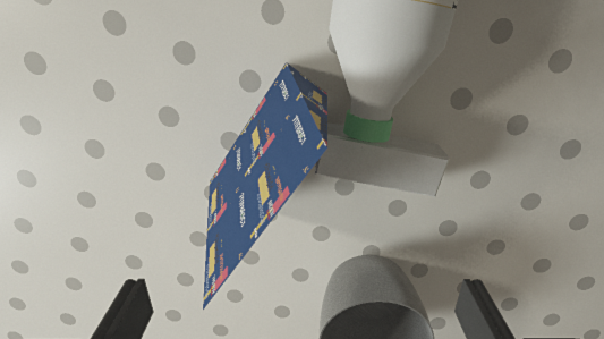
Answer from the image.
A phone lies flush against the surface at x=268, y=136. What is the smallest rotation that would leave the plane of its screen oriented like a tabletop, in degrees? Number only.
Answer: 74
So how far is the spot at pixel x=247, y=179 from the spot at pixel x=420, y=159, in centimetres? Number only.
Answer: 11.5
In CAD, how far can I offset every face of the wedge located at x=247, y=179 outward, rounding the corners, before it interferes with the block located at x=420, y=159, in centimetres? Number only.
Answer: 1.0
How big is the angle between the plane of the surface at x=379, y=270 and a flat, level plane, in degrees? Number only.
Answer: 83
